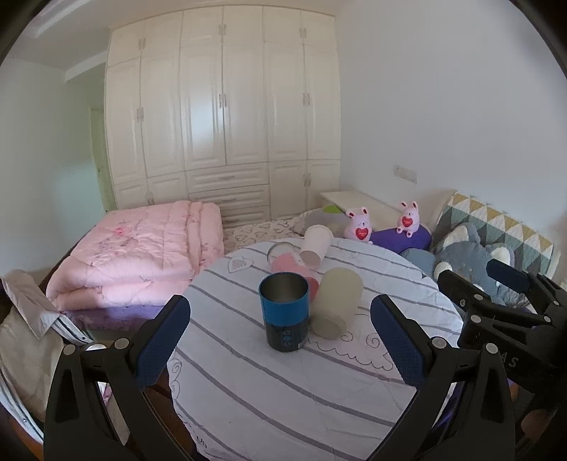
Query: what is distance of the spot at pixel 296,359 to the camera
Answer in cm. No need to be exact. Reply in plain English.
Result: The distance from the camera to the spot at pixel 296,359 is 27 centimeters.
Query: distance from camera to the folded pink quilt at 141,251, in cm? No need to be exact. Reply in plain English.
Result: The folded pink quilt at 141,251 sits 83 centimeters from the camera.
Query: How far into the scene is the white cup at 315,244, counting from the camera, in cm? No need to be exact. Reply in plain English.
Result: The white cup at 315,244 lies at roughly 47 centimeters from the camera.
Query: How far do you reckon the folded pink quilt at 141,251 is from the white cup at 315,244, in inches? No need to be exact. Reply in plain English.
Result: The distance of the folded pink quilt at 141,251 from the white cup at 315,244 is about 31 inches.
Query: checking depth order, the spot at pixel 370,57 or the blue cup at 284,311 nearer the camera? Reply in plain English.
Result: Depth-wise, of the spot at pixel 370,57 and the blue cup at 284,311, the nearer is the blue cup at 284,311.
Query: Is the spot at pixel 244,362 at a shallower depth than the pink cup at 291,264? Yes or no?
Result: Yes.
